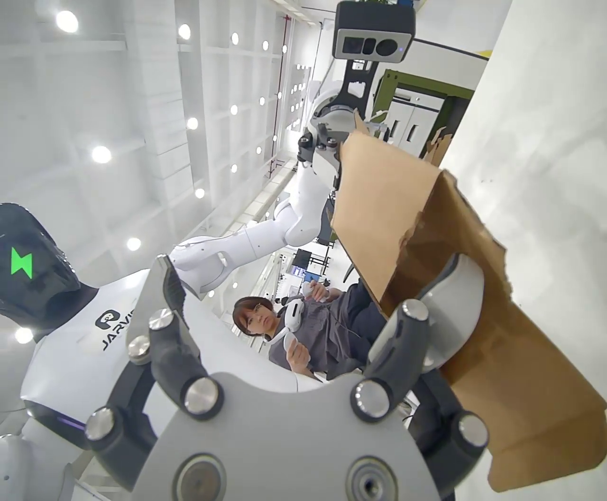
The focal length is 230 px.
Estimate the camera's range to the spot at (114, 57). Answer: 11.0ft
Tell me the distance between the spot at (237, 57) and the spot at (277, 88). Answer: 6.2ft
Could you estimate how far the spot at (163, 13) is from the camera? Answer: 11.4ft
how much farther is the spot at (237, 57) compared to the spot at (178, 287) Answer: 15.9ft
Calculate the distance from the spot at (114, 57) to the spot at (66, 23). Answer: 3.0ft
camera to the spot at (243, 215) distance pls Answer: 22.4ft
